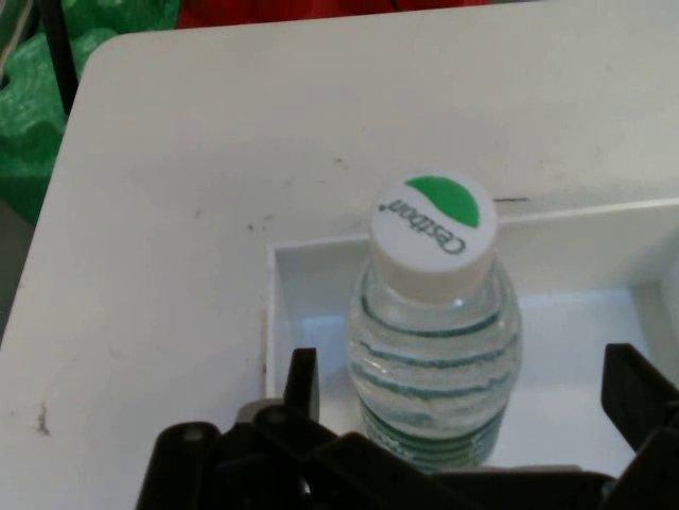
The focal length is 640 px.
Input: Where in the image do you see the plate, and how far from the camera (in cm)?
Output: There isn't a plate in this view.
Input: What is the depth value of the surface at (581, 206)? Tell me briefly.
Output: The surface at (581, 206) has a depth from the camera of 37.4cm.
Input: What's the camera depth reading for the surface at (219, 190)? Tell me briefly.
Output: The estimated depth of the surface at (219, 190) from the camera is 41.5cm.
